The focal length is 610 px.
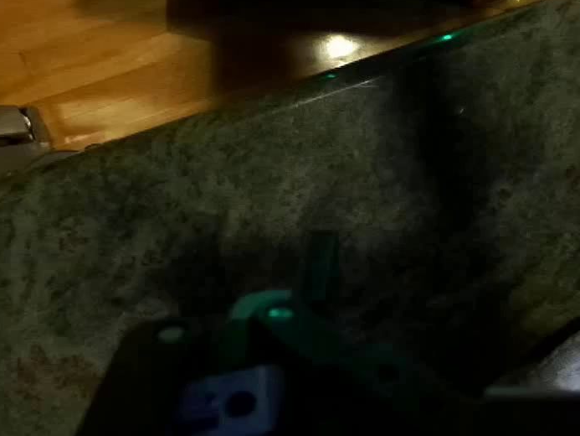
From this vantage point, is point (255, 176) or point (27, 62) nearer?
point (255, 176)

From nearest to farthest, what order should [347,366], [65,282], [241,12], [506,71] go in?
[347,366]
[506,71]
[65,282]
[241,12]

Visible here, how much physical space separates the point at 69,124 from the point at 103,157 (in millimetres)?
1097

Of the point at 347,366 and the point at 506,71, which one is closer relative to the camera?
the point at 347,366

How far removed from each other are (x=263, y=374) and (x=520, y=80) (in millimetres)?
388

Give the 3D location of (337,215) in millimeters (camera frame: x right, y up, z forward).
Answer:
(36, 2, 457)

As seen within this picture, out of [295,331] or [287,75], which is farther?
[287,75]

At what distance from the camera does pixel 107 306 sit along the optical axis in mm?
478

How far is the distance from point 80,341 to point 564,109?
39.9 cm

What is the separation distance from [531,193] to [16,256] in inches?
14.92

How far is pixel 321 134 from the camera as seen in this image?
44.7cm

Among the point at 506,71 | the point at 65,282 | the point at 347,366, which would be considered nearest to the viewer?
the point at 347,366

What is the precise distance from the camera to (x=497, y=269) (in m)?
0.46

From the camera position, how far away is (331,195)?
1.492 ft

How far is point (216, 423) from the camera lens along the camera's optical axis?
0.11m

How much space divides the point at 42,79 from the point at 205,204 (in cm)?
115.9

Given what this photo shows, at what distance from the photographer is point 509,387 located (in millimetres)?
451

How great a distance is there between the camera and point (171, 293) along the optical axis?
47.4 cm

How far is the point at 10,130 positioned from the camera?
1.22m

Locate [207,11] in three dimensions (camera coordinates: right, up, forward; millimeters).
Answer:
(-182, 468, 1415)

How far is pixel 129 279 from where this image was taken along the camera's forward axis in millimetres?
473

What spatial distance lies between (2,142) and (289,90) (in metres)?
0.91

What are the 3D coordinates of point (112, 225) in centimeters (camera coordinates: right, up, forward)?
(-12.5, -0.5, 46.6)
